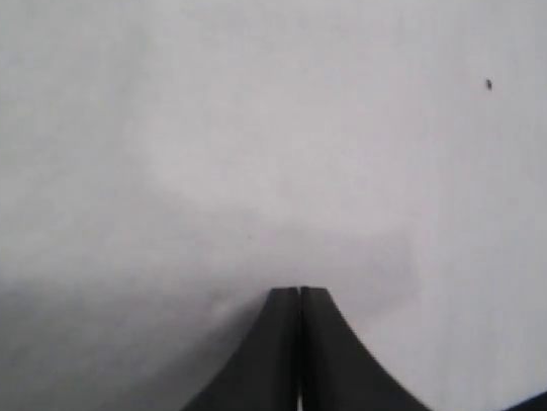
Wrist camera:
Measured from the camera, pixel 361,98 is 0.150 m away.
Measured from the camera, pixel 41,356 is 0.103 m away.
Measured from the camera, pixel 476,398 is 0.184 m away.
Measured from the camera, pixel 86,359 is 0.108 m away.
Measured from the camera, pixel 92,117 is 0.108 m away.
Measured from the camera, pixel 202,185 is 0.122 m away.
